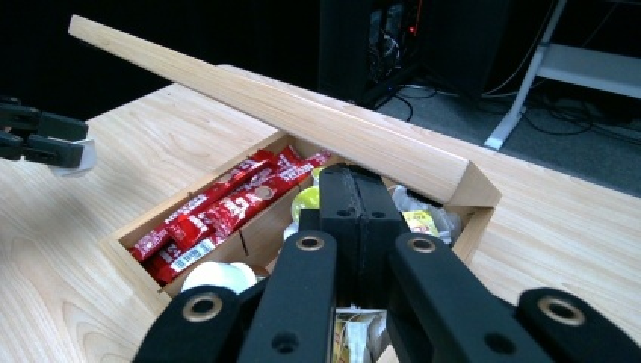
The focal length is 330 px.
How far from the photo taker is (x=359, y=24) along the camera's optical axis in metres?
1.34

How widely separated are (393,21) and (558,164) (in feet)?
3.41

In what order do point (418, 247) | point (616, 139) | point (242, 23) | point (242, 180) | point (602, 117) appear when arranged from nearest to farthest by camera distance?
point (418, 247) < point (242, 180) < point (242, 23) < point (616, 139) < point (602, 117)

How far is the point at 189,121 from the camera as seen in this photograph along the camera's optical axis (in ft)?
1.75

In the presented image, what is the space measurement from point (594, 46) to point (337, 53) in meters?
1.11

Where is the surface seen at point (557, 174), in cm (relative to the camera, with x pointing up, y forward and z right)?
(0.8, 40.9, 29.8)

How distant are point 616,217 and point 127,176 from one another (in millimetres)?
586

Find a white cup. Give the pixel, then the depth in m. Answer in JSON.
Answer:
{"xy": [219, 276], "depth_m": 0.216}

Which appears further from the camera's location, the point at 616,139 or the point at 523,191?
the point at 616,139

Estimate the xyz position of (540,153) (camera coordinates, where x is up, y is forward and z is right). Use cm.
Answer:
(12.5, 147.4, 99.6)

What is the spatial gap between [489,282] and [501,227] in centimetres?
7.5

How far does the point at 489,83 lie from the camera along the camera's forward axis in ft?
5.99

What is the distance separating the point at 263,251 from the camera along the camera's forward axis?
0.977 feet

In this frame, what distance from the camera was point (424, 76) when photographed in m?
2.02

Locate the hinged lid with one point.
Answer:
[303, 123]

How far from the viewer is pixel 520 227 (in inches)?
13.72

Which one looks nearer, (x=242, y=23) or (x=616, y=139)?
(x=242, y=23)

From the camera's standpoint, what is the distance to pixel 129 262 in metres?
0.24

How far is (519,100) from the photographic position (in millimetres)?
1588
